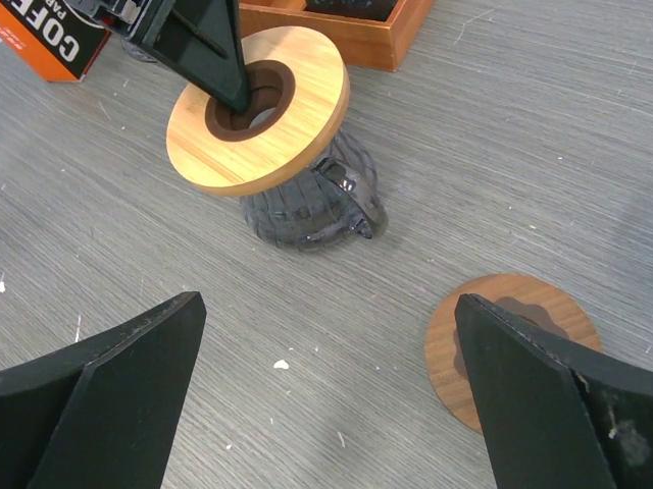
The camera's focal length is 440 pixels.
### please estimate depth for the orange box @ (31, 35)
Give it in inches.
17.7 inches

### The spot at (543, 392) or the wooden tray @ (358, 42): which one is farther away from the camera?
the wooden tray @ (358, 42)

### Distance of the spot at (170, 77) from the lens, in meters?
0.476 meters

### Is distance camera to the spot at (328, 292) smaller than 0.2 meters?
nope

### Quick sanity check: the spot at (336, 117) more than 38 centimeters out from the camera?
nope

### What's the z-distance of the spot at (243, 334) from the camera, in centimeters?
32.7 centimeters

